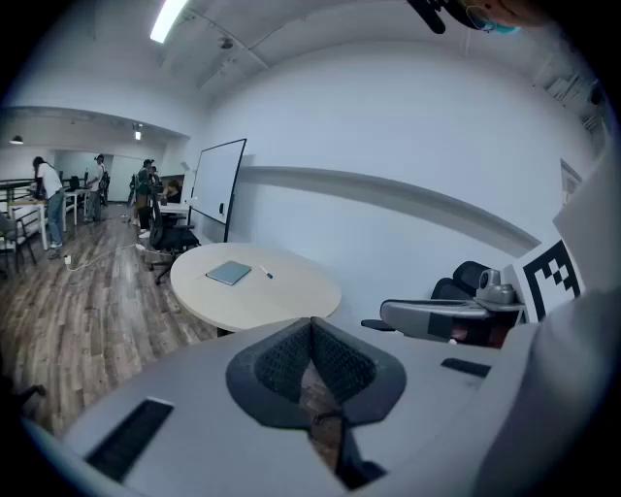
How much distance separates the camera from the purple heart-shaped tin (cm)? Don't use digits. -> No purple heart-shaped tin in view
please estimate depth for the point at (279, 222)
Use cm. Don't use digits. -> One hundred fifty centimetres
how far is it the point at (206, 333) to the whiteboard near (219, 183)
Use cm. Don't use digits. -> One hundred sixty-nine centimetres
Locate the notebook with one point. -> (229, 273)
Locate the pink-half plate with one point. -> Pink-half plate not found
